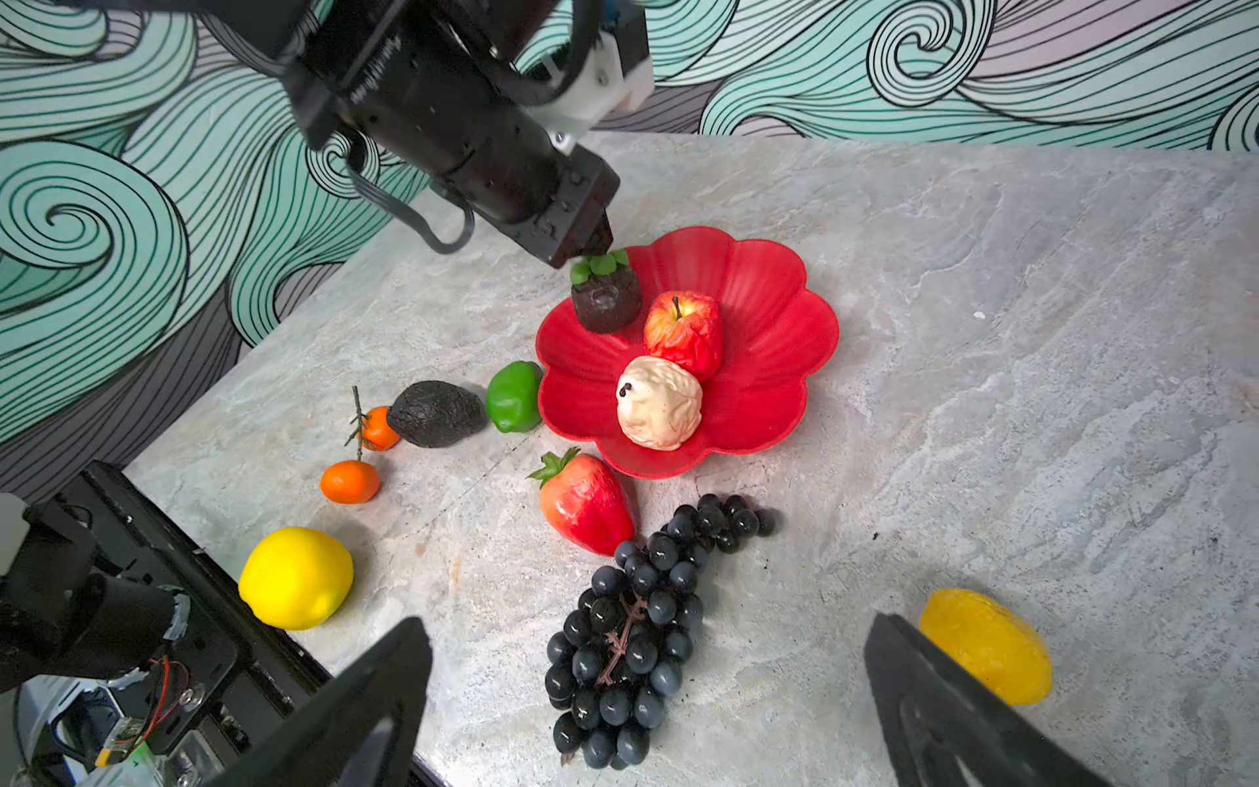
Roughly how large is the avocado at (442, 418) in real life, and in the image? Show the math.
Actual size ≈ 7.1 cm
Edge pixels: (398, 397), (474, 433)
Size in the image = √((474 − 398)² + (433 − 397)²) = 84 px
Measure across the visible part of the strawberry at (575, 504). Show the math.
Actual size ≈ 5.7 cm
Edge pixels: (545, 517), (620, 487)
Size in the image = √((620 − 545)² + (517 − 487)²) = 81 px
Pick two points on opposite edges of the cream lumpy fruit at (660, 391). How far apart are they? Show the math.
Actual size ≈ 6.3 cm
Edge pixels: (649, 447), (667, 360)
Size in the image = √((667 − 649)² + (447 − 360)²) = 89 px
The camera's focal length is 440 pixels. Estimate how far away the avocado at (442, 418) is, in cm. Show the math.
Distance = focal length × actual size / size in the image = 440 × 7.1 / 84 = 37.2 cm
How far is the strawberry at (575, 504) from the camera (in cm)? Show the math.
Distance = focal length × actual size / size in the image = 440 × 5.7 / 81 = 31.0 cm
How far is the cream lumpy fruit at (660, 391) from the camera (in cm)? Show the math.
Distance = focal length × actual size / size in the image = 440 × 6.3 / 89 = 31.1 cm
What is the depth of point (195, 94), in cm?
53.0
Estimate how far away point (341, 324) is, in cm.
57.6
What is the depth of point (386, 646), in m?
0.080
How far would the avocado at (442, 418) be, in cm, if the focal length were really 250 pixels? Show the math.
Distance = focal length × actual size / size in the image = 250 × 7.1 / 84 = 21.1 cm
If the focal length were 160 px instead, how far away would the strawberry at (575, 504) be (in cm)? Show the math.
Distance = focal length × actual size / size in the image = 160 × 5.7 / 81 = 11.3 cm
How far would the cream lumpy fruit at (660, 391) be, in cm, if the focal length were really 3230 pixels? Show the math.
Distance = focal length × actual size / size in the image = 3230 × 6.3 / 89 = 228.6 cm
